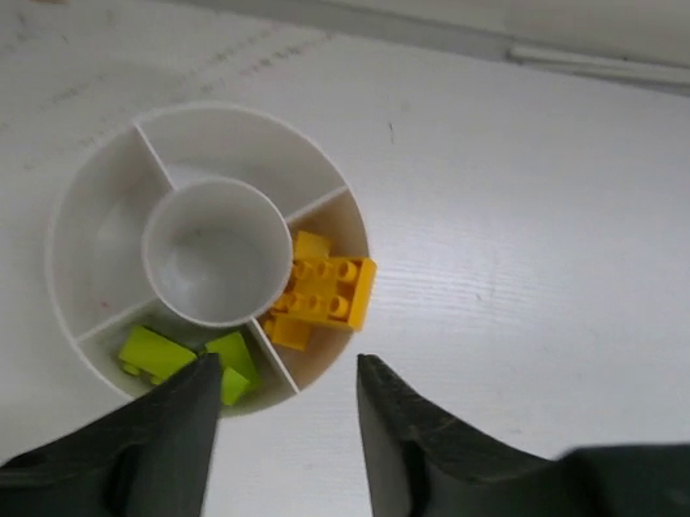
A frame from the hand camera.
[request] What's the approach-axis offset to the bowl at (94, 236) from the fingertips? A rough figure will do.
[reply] About 132 mm, forward only.
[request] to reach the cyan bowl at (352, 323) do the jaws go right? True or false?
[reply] I can't answer that: there isn't a cyan bowl in the photo.
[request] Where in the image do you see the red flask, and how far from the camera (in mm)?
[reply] I can't tell, because I don't see any red flask.
